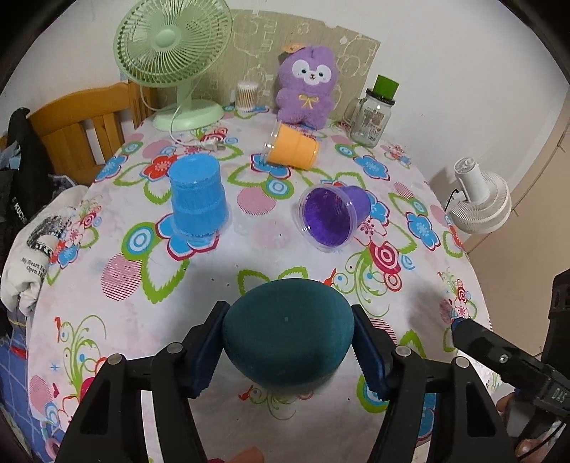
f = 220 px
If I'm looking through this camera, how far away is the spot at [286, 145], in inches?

11.8 inches

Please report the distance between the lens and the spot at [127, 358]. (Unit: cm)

14.8 centimetres

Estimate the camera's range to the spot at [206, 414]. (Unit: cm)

14.0 centimetres

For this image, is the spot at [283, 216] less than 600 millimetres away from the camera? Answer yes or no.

Yes

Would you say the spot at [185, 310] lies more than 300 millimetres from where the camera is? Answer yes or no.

No

